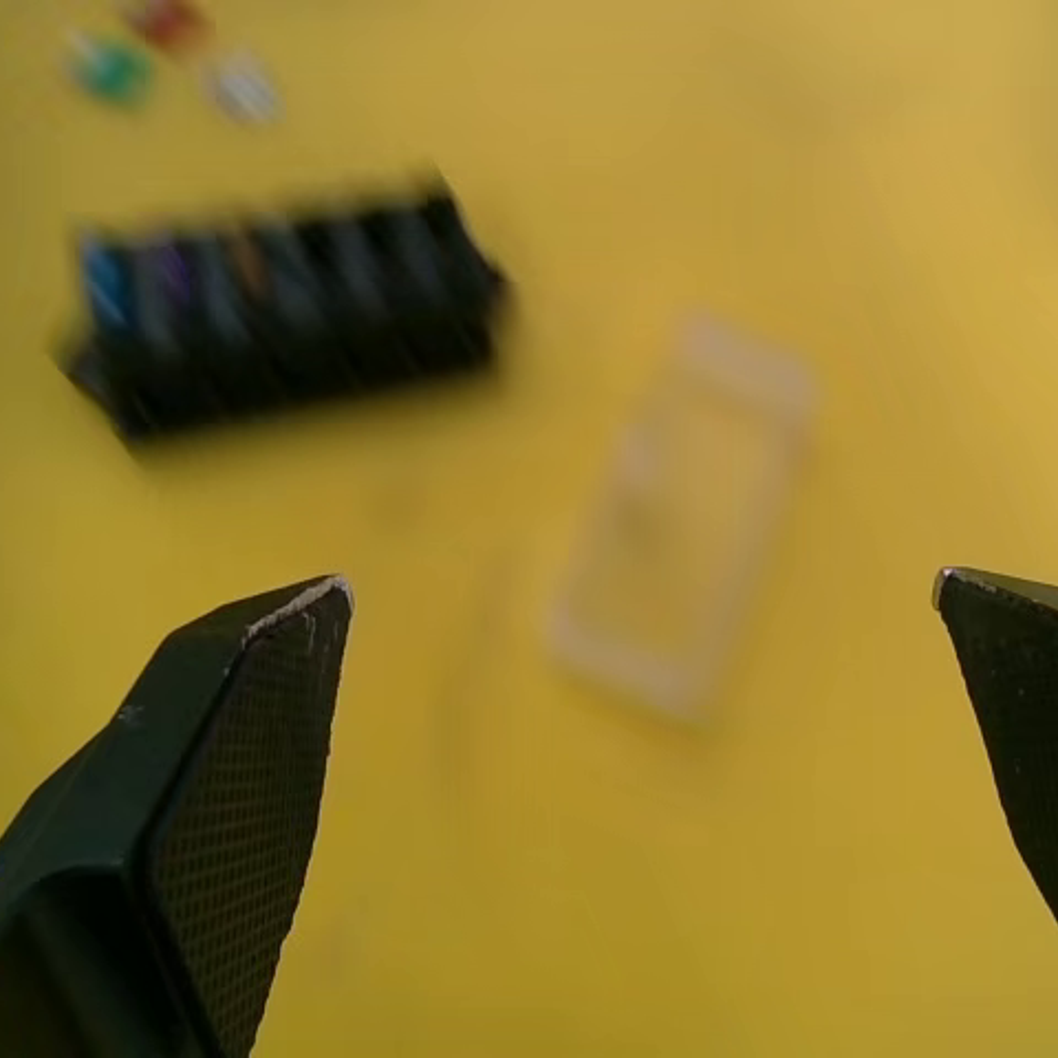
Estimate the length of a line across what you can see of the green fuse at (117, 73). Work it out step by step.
Physical size ~ 2.3 cm
Endpoints: (71, 61), (148, 81)
Apparent size = sqrt((148 - 71)**2 + (81 - 61)**2) = 80 px
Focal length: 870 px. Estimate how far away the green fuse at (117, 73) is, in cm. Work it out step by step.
Distance from the camera = focal length * physical size / apparent size = 870 * 2.3 / 80 = 25.0 cm
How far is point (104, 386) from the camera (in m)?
0.187
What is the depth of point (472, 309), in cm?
20.6
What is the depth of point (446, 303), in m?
0.203
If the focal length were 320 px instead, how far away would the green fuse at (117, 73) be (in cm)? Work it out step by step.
Distance from the camera = focal length * physical size / apparent size = 320 * 2.3 / 80 = 9.2 cm
